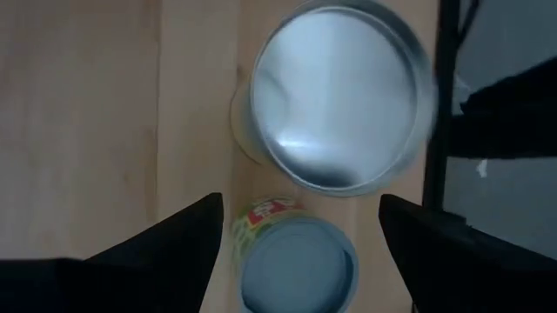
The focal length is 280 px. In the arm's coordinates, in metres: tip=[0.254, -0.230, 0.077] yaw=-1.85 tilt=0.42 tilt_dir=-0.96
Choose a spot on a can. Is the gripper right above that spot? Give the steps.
Can: pixel (294, 256)
Spot straight below the gripper: (263, 185)
Gap right in the picture ≈ 0.003 m
Gap up in the picture ≈ -0.028 m
Picture right, in the arm's axes = (cos(yaw), sin(yaw)) = (cos(-1.85), sin(-1.85)) = (-0.276, -0.961)
Picture up, in the arm's axes = (-sin(yaw), cos(yaw)) = (0.961, -0.276)
Move = gap right · picture right + gap up · picture up = 0.003 · (-0.276, -0.961) + (-0.028) · (0.961, -0.276) = (-0.028, 0.005) m
Goal = tip + move = (0.254, -0.230) + (-0.028, 0.005) = (0.226, -0.225) m
Distance to move = √((-0.028)² + 0.005²) = 0.028 m
Lined up (within 0.02 m)? 0.028 ≥ 0.02, so no
